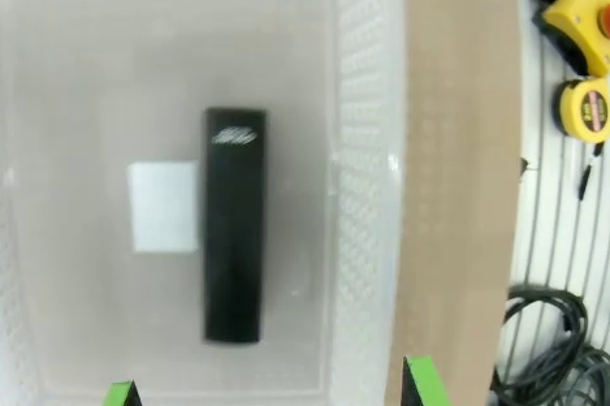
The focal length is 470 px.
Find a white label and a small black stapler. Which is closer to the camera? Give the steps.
White label: at (163, 207), depth ≈ 25.8 cm
Small black stapler: at (234, 225), depth ≈ 21.5 cm
Depths: 21.5 < 25.8
Closer: small black stapler
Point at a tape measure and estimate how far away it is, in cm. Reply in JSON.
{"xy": [585, 104], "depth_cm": 33.0}
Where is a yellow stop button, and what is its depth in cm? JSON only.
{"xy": [588, 9], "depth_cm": 29.3}
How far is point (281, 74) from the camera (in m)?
0.238
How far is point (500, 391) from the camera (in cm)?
43.0
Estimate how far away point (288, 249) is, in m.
0.265
